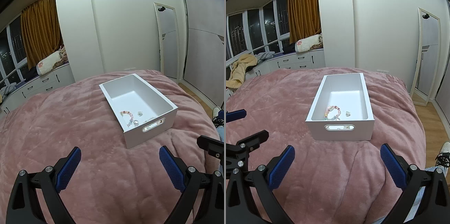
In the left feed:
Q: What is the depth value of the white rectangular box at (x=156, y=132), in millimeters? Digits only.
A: 320
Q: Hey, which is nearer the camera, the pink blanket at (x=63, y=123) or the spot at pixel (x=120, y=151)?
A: spot at pixel (x=120, y=151)
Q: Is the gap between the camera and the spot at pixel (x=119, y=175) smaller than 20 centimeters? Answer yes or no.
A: No
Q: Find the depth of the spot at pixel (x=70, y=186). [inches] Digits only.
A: 9.9
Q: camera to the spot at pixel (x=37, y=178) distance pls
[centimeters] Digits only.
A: 5.7
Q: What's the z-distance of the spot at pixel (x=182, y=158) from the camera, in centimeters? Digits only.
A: 23.8
